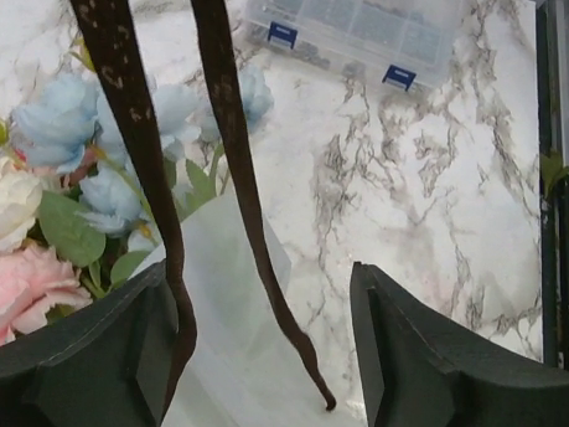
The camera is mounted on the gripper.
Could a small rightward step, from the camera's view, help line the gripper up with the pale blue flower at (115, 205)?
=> no
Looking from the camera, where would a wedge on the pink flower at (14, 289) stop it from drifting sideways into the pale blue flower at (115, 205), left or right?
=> right
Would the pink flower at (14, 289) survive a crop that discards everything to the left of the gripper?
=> no
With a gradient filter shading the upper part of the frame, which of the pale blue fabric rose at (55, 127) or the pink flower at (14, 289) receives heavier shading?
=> the pale blue fabric rose
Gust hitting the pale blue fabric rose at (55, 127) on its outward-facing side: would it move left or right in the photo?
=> right
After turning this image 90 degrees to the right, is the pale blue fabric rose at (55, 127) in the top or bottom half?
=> top
